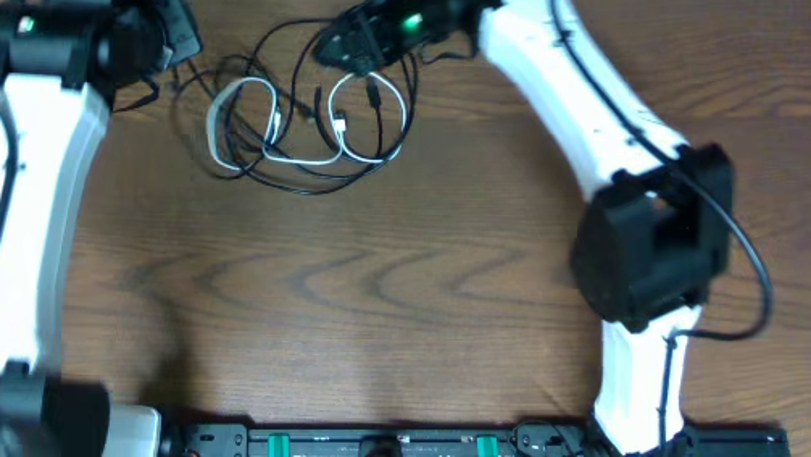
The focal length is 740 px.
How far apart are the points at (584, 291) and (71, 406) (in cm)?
37.5
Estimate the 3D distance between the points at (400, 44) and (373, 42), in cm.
3.4
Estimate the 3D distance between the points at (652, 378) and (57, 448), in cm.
44.9
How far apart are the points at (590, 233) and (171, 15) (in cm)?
38.3
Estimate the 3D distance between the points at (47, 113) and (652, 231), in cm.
39.2
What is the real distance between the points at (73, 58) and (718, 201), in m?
0.426
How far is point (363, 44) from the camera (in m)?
0.736
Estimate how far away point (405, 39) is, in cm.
72.9
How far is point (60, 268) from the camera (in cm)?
45.3
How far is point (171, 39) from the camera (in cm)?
64.0
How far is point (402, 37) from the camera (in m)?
0.728
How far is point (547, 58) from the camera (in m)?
0.544
